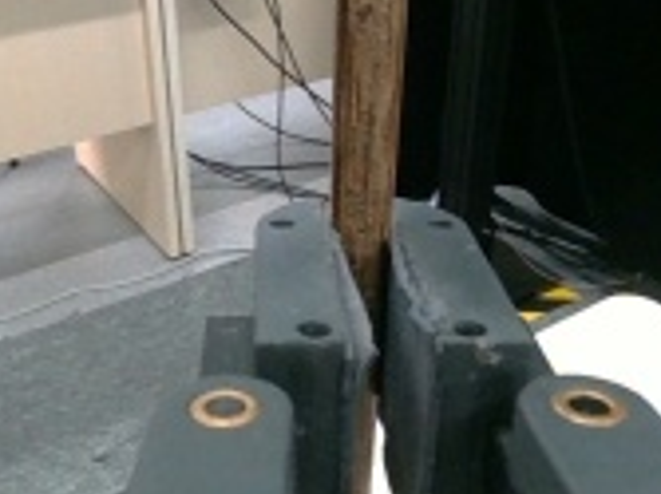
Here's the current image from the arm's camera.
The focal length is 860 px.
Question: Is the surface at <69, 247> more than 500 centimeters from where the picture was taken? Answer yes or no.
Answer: no

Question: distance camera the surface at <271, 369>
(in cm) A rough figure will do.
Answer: around 8 centimeters

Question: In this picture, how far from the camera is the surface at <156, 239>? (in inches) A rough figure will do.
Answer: around 74 inches

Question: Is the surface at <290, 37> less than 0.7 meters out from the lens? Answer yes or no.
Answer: no

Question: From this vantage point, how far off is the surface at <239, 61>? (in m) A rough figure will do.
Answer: around 1.72 meters

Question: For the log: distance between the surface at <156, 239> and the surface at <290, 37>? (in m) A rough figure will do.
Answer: around 0.53 meters

